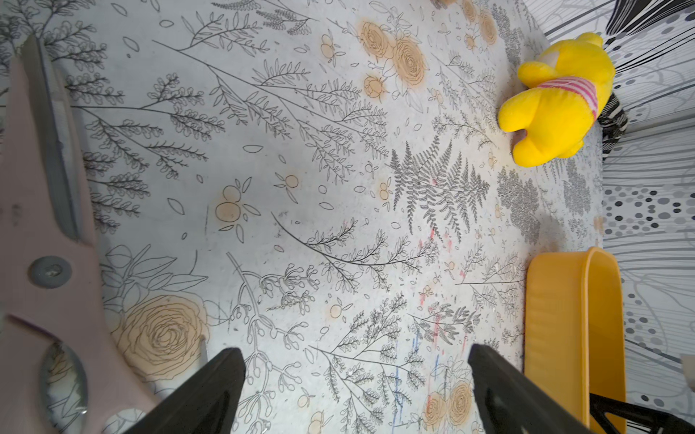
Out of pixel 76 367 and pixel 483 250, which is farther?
pixel 483 250

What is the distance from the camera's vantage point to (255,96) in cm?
15.1

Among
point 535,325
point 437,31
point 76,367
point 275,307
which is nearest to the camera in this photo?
point 76,367

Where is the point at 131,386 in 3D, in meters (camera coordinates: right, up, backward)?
(-0.097, -0.069, -0.108)

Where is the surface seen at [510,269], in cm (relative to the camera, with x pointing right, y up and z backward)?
(20.4, -6.1, -31.3)

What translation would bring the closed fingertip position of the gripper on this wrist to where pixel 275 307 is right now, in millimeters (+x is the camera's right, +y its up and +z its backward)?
(-47, -1, -56)

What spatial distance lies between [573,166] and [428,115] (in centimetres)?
41.1

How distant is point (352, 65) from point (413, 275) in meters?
0.171

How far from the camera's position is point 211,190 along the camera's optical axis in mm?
136

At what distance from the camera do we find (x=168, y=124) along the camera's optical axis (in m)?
0.126

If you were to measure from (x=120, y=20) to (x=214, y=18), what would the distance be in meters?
0.043

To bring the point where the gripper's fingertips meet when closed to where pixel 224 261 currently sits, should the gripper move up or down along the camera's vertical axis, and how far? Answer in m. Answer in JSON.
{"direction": "up", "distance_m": 0.028}

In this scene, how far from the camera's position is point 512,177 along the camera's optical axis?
32.7 cm

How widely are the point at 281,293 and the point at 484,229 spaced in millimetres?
238

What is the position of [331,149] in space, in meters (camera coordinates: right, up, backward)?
(-0.014, 0.047, -0.179)

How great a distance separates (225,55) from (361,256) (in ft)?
0.492

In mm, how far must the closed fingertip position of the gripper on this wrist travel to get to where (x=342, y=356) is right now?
90

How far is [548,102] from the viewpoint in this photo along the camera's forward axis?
0.275 metres

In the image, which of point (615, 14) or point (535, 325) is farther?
point (615, 14)

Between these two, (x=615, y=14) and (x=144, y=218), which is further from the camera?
(x=615, y=14)

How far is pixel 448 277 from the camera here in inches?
9.56

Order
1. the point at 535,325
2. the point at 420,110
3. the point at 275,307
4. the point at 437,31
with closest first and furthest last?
the point at 275,307, the point at 420,110, the point at 437,31, the point at 535,325

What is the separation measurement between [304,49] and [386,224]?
0.135 m

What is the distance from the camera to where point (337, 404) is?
171 mm

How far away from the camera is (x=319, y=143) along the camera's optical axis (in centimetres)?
17.3

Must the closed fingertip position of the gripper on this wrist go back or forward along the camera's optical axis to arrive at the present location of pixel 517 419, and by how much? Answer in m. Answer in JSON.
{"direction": "back", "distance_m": 0.028}

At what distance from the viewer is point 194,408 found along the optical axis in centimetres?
6.9
